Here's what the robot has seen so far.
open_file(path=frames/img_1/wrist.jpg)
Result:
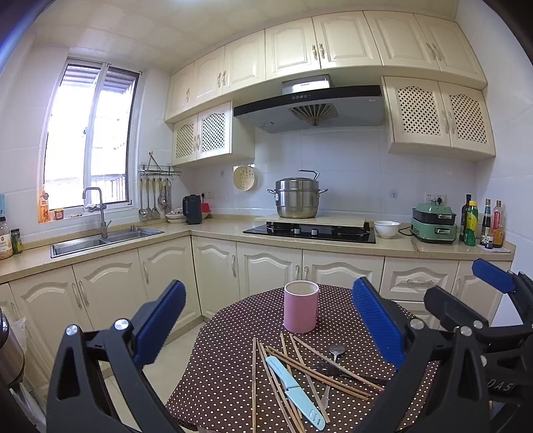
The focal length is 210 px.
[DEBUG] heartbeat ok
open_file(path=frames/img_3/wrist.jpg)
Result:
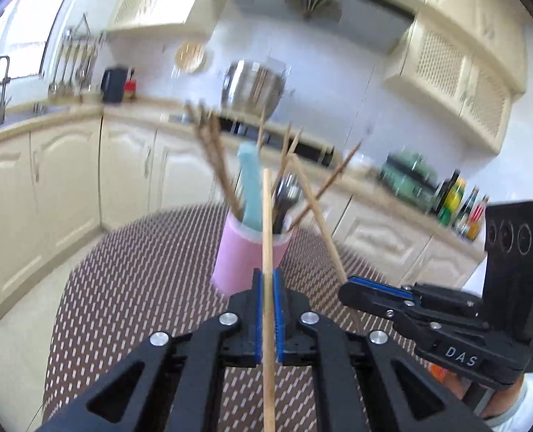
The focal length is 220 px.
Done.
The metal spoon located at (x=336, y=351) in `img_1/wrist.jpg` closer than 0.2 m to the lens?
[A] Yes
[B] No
B
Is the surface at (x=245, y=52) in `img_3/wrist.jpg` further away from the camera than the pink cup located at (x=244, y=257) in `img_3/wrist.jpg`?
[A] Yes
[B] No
A
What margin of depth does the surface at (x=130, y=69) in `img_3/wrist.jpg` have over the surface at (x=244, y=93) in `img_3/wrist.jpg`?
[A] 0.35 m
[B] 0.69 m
A
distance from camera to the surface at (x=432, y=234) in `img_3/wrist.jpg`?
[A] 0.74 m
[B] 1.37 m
A
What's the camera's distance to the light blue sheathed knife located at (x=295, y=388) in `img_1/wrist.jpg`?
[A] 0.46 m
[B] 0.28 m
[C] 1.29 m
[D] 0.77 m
B
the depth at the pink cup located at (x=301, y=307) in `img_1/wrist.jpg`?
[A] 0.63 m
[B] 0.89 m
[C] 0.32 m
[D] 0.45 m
D
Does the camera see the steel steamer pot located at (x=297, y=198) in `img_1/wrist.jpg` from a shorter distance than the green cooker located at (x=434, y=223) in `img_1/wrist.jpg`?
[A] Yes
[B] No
B
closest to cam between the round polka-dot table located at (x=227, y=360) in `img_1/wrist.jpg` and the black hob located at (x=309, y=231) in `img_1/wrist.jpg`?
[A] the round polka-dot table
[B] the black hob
A
